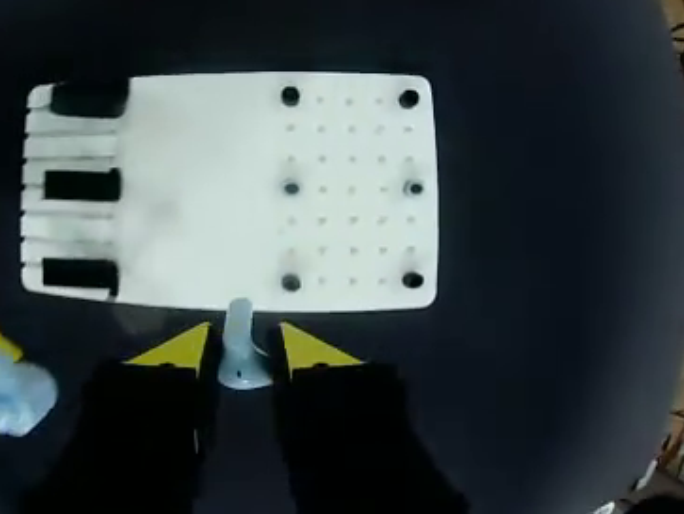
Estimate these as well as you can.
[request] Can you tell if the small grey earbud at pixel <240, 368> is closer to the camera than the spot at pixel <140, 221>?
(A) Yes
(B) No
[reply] (A) Yes
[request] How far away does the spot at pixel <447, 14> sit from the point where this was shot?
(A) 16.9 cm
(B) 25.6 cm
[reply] (B) 25.6 cm
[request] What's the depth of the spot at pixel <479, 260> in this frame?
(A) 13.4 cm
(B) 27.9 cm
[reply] (B) 27.9 cm
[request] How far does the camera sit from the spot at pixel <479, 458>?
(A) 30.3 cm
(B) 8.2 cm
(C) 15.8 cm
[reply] (A) 30.3 cm
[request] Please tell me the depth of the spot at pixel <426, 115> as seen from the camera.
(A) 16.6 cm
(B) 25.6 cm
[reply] (B) 25.6 cm
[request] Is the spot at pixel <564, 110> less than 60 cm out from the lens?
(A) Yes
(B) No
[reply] (A) Yes
